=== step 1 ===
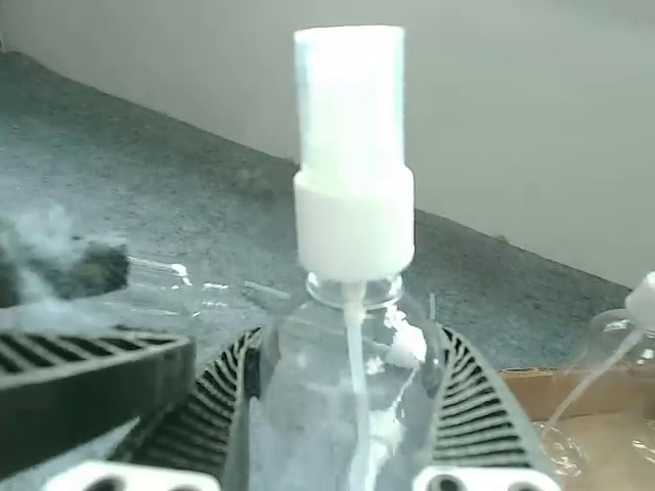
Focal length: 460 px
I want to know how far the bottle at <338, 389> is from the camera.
3.4 in
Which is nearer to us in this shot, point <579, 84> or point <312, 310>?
Point <312, 310>
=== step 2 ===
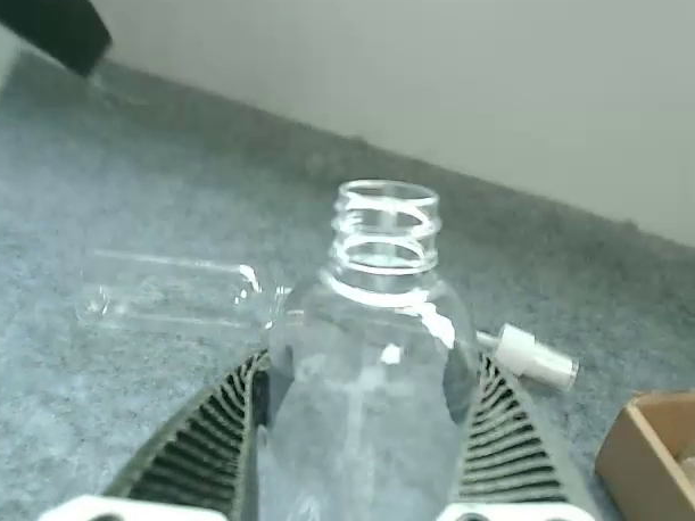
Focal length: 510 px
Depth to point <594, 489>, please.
8.7 in
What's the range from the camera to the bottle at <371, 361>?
3.6 in
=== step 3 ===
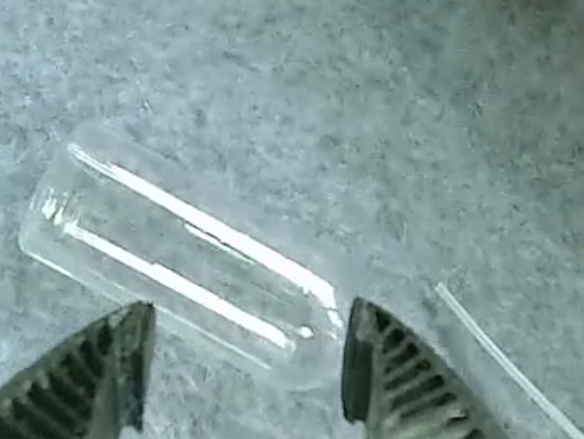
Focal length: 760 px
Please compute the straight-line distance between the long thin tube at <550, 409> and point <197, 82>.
6.1 in
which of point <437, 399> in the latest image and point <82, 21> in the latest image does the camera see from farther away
Point <82, 21> in the latest image
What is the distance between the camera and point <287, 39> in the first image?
18.2 in
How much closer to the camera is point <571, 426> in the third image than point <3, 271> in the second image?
2.1 in
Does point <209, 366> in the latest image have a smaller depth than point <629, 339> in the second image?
Yes
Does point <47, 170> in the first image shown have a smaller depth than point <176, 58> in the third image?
No
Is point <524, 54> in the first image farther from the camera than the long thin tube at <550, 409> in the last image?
Yes
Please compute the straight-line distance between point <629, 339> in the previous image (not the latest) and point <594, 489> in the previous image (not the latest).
4.5 in
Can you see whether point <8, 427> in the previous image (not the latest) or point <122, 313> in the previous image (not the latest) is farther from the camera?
Point <122, 313> in the previous image (not the latest)
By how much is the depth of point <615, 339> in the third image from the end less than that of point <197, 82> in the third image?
1.8 in
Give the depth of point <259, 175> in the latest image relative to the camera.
10.0 in
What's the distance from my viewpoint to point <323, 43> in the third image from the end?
2.7 in
